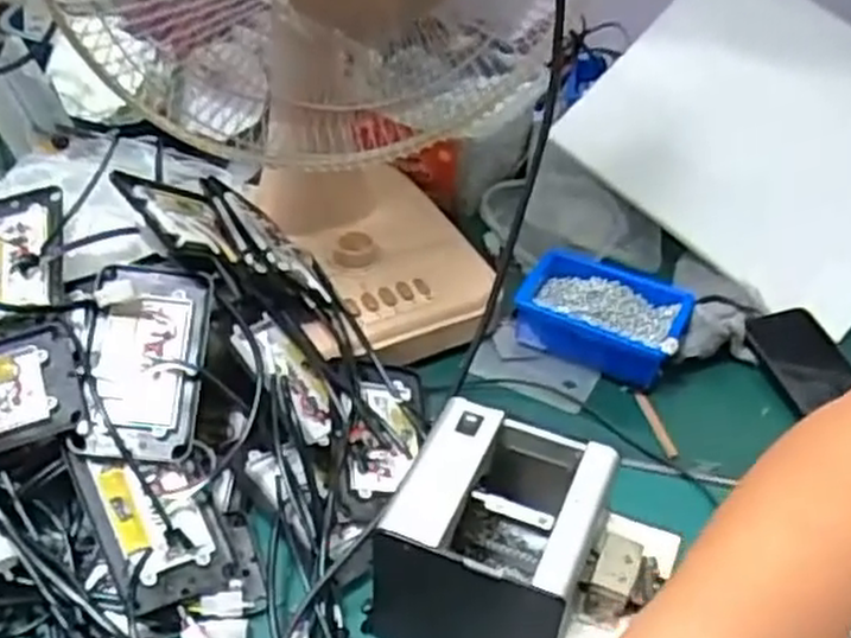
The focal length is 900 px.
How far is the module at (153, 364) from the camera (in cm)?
70.0
